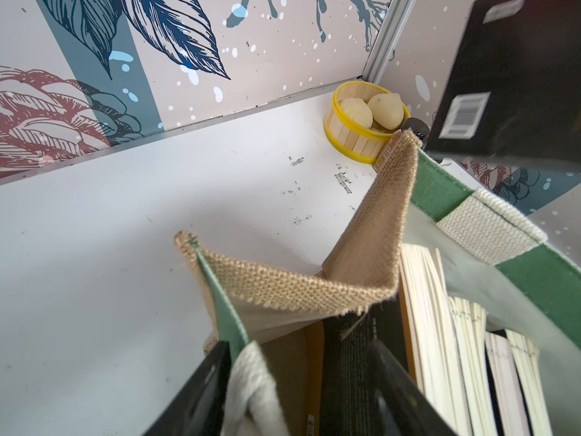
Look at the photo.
[request] Estimate the distance that separates the spot at pixel (221, 55) and the spot at pixel (535, 207). (Unit: millimetres)
[reply] 709
[request] please estimate depth for the spot at pixel (490, 412)
(Unit: millimetres)
[reply] 122
[request] What's the distance to the spot at pixel (391, 343) from the camera position, in millimetres?
[reply] 128
